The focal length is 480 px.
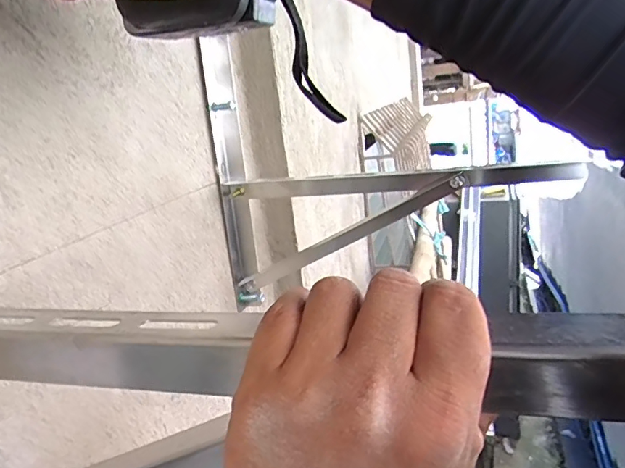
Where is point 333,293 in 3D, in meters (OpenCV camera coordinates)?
(0.008, 0.023, 0.186)

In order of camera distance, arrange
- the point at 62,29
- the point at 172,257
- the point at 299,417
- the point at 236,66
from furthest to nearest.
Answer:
the point at 236,66
the point at 172,257
the point at 62,29
the point at 299,417

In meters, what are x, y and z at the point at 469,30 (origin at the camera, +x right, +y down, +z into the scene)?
(0.084, -0.108, 0.253)

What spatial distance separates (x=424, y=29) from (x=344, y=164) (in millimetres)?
1081

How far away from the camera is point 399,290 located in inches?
6.94

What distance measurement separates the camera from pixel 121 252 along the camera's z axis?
0.472m

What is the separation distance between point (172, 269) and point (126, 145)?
0.495ft

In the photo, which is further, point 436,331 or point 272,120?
point 272,120

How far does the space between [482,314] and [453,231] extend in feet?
8.920

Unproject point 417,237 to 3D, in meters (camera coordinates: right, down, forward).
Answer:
(0.362, 0.014, 1.633)

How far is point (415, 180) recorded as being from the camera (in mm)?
592

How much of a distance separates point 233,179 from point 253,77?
17.4 cm

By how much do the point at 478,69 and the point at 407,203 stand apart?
348 mm

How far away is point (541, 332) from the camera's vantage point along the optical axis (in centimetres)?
17.4

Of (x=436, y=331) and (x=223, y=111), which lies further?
(x=223, y=111)

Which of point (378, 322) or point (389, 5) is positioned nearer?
point (378, 322)

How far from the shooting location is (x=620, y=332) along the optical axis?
16.7cm

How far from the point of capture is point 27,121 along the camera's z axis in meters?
0.373

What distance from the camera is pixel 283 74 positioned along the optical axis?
0.773m

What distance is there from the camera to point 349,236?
2.168 feet

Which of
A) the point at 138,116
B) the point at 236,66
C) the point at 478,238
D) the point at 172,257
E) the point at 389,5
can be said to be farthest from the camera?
the point at 478,238

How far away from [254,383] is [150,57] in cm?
45.8

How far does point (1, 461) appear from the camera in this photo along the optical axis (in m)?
0.344
